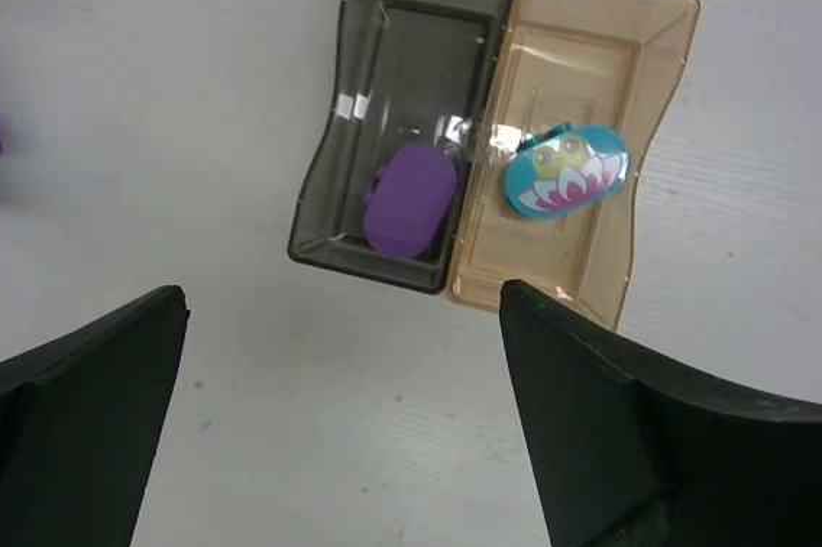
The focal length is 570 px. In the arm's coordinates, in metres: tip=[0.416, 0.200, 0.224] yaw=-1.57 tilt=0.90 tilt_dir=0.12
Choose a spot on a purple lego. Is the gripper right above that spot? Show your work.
Purple lego: pixel (410, 200)
Spot straight below the gripper: (397, 263)
Gap right in the image ≈ 0.006 m
Gap up in the image ≈ 0.033 m
Image right, in the arm's axes = (cos(yaw), sin(yaw)) = (cos(-1.57), sin(-1.57)) = (0.001, -1.000)
Image up, in the arm's axes = (-sin(yaw), cos(yaw)) = (1.000, 0.001)
Move = gap right * image right + gap up * image up = 0.006 * (0.001, -1.000) + 0.033 * (1.000, 0.001) = (0.033, -0.006) m
Target = tip + move = (0.416, 0.200) + (0.033, -0.006) = (0.449, 0.194) m
Length of the move = sqrt(0.033^2 + (-0.006)^2) = 0.034 m
Lined up (within 0.02 m)? 0.034 >= 0.02, so no
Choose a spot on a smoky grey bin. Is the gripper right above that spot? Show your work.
Smoky grey bin: pixel (403, 60)
Spot straight below the gripper: (397, 263)
Gap right in the image ≈ 0.001 m
Gap up in the image ≈ 0.116 m
Image right, in the arm's axes = (cos(yaw), sin(yaw)) = (cos(-1.57), sin(-1.57)) = (0.001, -1.000)
Image up, in the arm's axes = (-sin(yaw), cos(yaw)) = (1.000, 0.001)
Move = gap right * image right + gap up * image up = 0.001 * (0.001, -1.000) + 0.116 * (1.000, 0.001) = (0.116, -0.001) m
Target = tip + move = (0.416, 0.200) + (0.116, -0.001) = (0.532, 0.199) m
Length of the move = sqrt(0.116^2 + (-0.001)^2) = 0.116 m
Lined up (within 0.02 m)? 0.116 >= 0.02, so no
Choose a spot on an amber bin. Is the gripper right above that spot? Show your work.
Amber bin: pixel (591, 60)
Spot straight below the gripper: (397, 263)
Gap right in the image ≈ 0.106 m
Gap up in the image ≈ 0.110 m
Image right, in the arm's axes = (cos(yaw), sin(yaw)) = (cos(-1.57), sin(-1.57)) = (0.001, -1.000)
Image up, in the arm's axes = (-sin(yaw), cos(yaw)) = (1.000, 0.001)
Move = gap right * image right + gap up * image up = 0.106 * (0.001, -1.000) + 0.110 * (1.000, 0.001) = (0.110, -0.106) m
Target = tip + move = (0.416, 0.200) + (0.110, -0.106) = (0.526, 0.094) m
Length of the move = sqrt(0.110^2 + (-0.106)^2) = 0.153 m
Lined up (within 0.02 m)? 0.153 >= 0.02, so no
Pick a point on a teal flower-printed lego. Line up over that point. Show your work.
Teal flower-printed lego: pixel (565, 170)
Spot straight below the gripper: (397, 263)
Gap right in the image ≈ 0.085 m
Gap up in the image ≈ 0.046 m
Image right, in the arm's axes = (cos(yaw), sin(yaw)) = (cos(-1.57), sin(-1.57)) = (0.001, -1.000)
Image up, in the arm's axes = (-sin(yaw), cos(yaw)) = (1.000, 0.001)
Move = gap right * image right + gap up * image up = 0.085 * (0.001, -1.000) + 0.046 * (1.000, 0.001) = (0.046, -0.085) m
Target = tip + move = (0.416, 0.200) + (0.046, -0.085) = (0.462, 0.115) m
Length of the move = sqrt(0.046^2 + (-0.085)^2) = 0.097 m
Lined up to begin with (within 0.02 m)? 0.097 >= 0.02, so no
